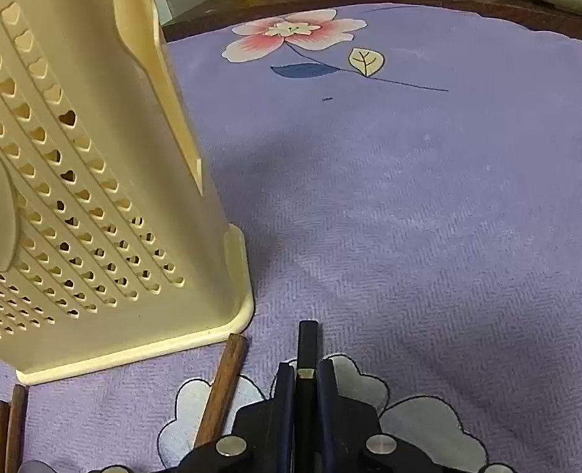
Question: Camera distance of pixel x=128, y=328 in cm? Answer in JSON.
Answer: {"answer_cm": 13.4}

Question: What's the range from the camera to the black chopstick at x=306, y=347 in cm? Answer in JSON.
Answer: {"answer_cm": 12.8}

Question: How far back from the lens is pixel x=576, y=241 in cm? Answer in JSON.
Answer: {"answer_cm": 13.3}

